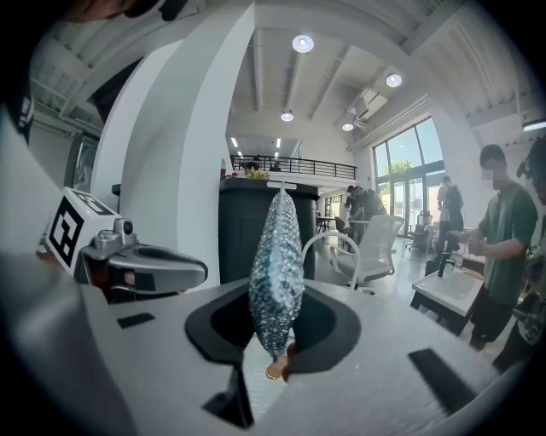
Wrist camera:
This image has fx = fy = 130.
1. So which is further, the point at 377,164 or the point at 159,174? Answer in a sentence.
It's the point at 377,164.
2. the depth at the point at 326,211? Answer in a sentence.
The point at 326,211 sits about 6.10 m away.
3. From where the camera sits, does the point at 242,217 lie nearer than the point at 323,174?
yep
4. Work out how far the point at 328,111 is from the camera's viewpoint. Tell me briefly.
About 4.82 m from the camera.
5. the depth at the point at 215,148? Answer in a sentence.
That's 0.40 m.
